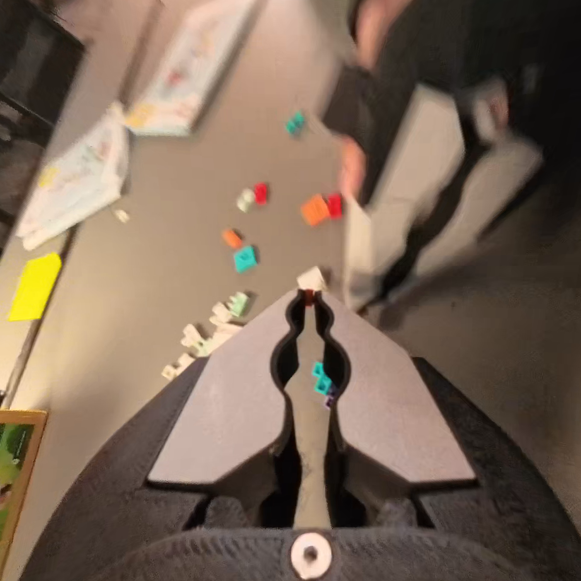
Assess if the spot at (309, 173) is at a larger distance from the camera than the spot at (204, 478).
Yep
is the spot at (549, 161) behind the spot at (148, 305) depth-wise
Nope
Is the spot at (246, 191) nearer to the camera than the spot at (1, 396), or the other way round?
spot at (246, 191)
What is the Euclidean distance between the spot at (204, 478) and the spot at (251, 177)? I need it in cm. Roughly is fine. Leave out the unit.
26
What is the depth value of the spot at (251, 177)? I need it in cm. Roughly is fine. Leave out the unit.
29
